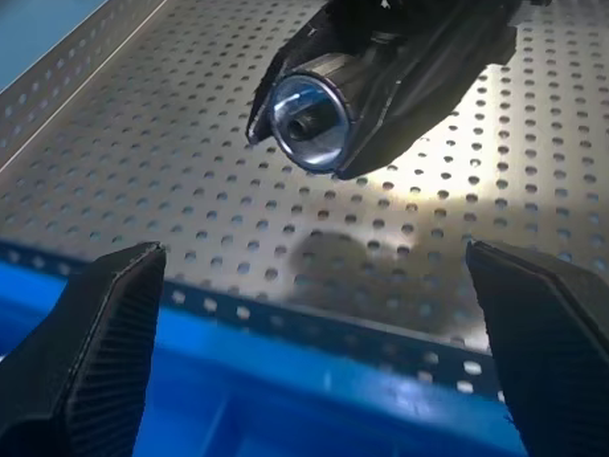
Give the 3D distance separating the spot at pixel [532, 170] and the spot at pixel [560, 68].
It comes to 108 mm.
What's the distance to the spot at pixel [389, 323] from the camera position?
Looks like 235 mm.
Camera-to-spot at pixel [522, 88] range?
Looks like 350 mm.
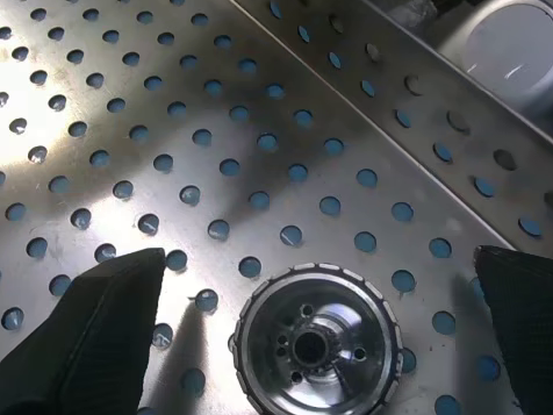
Give the 3D distance separating the spot at pixel [422, 294] and the spot at pixel [461, 78].
It comes to 59 mm.
What's the distance to the spot at pixel [461, 78] from the camera position?
Looks like 121 mm.
Camera-to-spot at pixel [22, 315] range?
Looks like 123 mm.
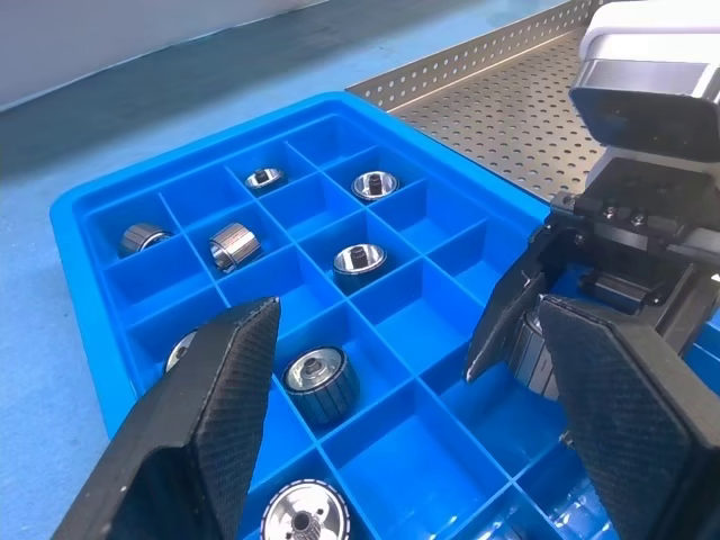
Give the 3D distance separating the spot at pixel [300, 234] and the spot at pixel [657, 234].
It comes to 216 mm.
What's the distance to the spot at pixel [300, 234] from the camera position?
Looks like 310 mm.
Camera-to-spot at pixel [699, 254] range?
Looks like 145 mm.
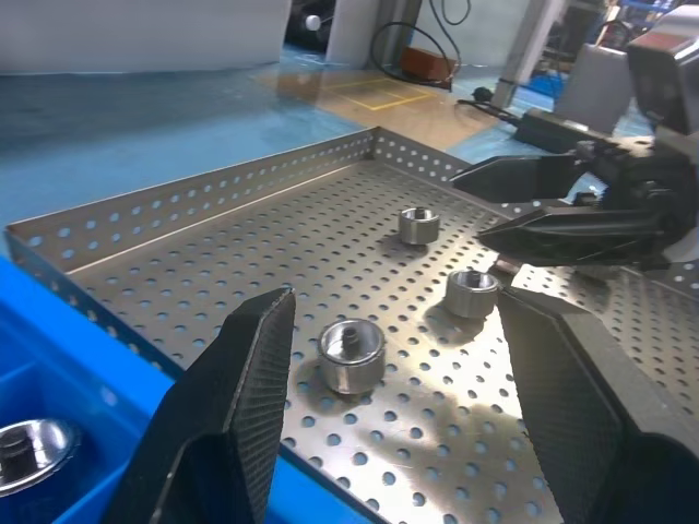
Give the 3D distance separating the spot at pixel [13, 466] and the spot at pixel [339, 451].
It comes to 118 mm.
What's the distance to the spot at pixel [339, 451] from the camera position?
Looks like 191 mm.
Camera-to-spot at pixel [475, 389] range?
Looks like 240 mm.
